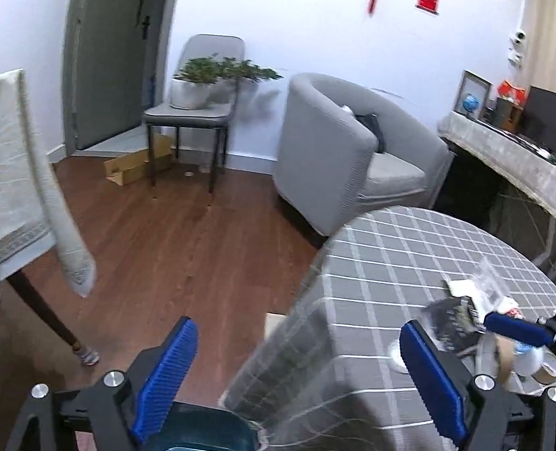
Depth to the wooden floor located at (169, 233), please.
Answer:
approx. 115 cm
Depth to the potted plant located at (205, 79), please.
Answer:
approx. 112 cm
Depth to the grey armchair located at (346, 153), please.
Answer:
approx. 93 cm
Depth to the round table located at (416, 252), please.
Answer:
approx. 35 cm
